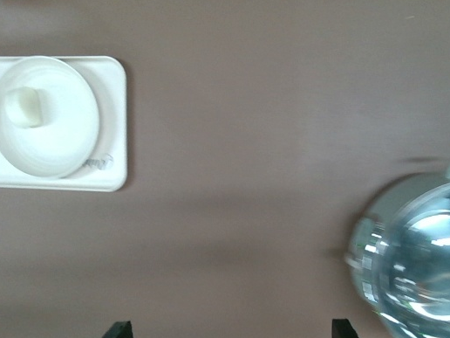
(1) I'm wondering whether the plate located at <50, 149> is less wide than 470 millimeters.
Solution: Yes.
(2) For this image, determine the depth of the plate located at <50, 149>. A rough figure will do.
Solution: 58 centimeters.
